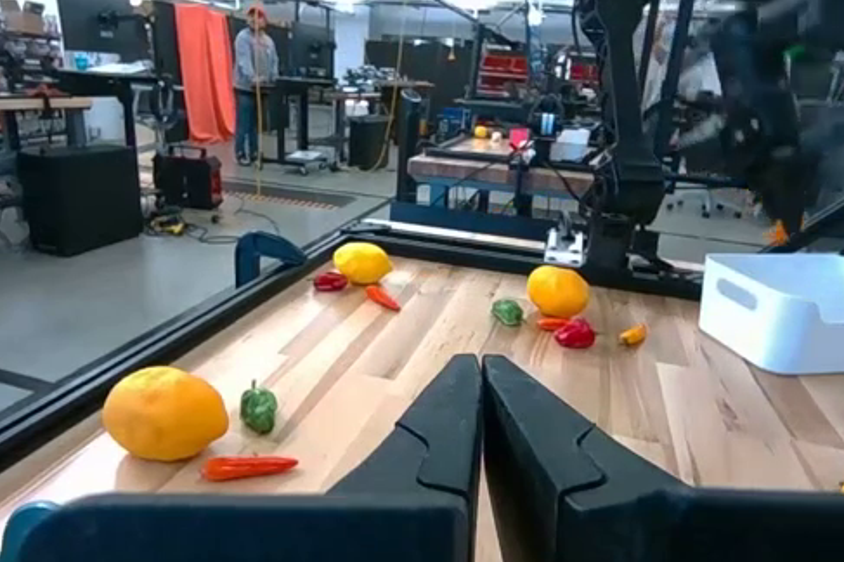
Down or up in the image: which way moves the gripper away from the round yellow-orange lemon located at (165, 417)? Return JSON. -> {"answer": "up"}
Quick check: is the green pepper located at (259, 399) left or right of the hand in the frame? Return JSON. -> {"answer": "left"}
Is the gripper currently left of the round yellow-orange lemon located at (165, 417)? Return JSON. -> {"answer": false}
